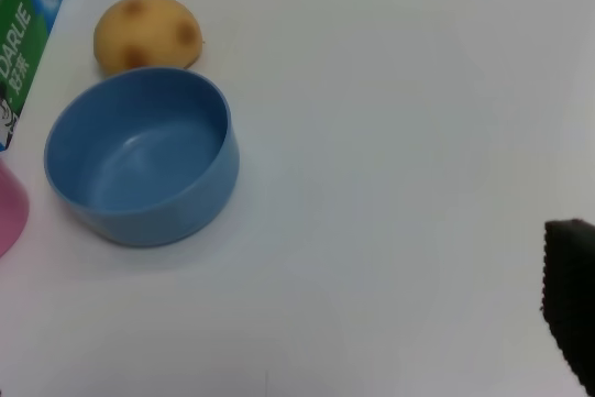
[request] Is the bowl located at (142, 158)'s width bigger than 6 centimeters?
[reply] Yes.
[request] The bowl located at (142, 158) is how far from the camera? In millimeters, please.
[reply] 456 millimeters.
